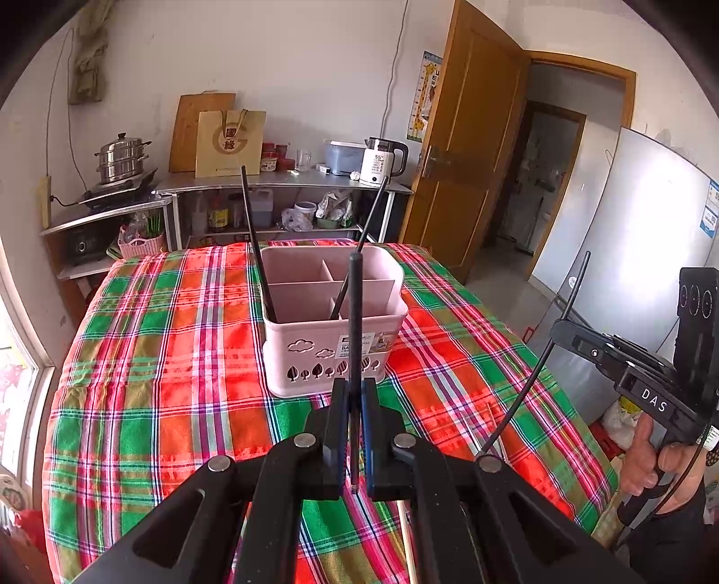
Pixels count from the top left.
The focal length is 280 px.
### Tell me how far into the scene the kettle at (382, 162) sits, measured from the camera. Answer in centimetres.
112.8 centimetres

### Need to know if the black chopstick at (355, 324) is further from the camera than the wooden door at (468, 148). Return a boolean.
false

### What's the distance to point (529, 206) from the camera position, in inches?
121.3 inches

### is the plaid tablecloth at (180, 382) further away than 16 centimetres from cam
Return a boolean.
true

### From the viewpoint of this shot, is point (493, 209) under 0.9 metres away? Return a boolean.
false

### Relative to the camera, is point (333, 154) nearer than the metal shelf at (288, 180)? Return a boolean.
false

